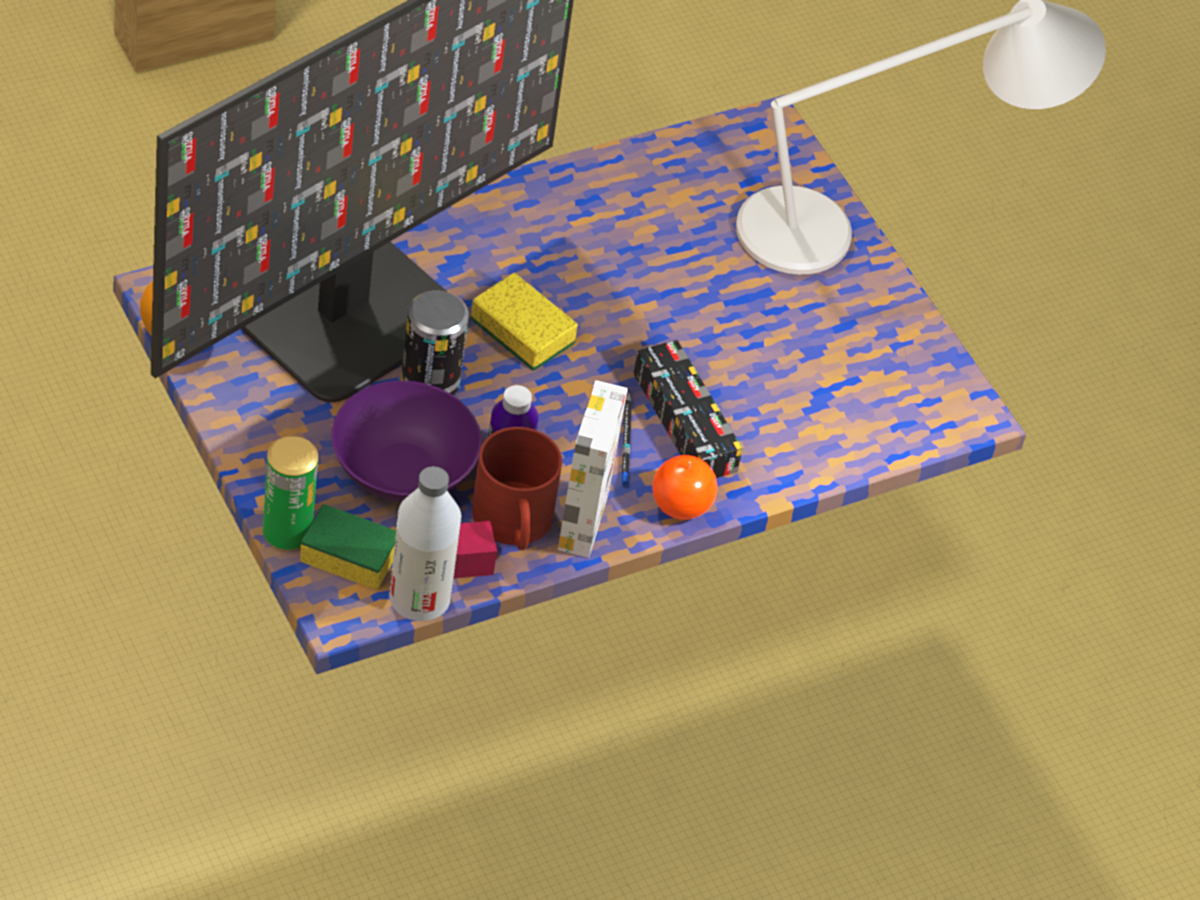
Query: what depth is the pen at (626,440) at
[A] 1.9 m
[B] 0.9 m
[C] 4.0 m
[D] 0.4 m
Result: C
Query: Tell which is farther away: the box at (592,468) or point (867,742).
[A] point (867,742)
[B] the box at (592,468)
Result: A
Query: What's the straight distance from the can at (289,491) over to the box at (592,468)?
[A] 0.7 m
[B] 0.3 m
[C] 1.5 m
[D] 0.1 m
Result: B
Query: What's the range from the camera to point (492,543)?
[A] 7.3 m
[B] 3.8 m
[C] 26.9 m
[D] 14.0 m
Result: B
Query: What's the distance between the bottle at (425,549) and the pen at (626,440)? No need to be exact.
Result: 0.4 m
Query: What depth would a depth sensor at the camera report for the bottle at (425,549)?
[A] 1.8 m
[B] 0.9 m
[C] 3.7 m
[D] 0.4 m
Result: C
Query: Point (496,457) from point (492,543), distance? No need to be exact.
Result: 0.1 m
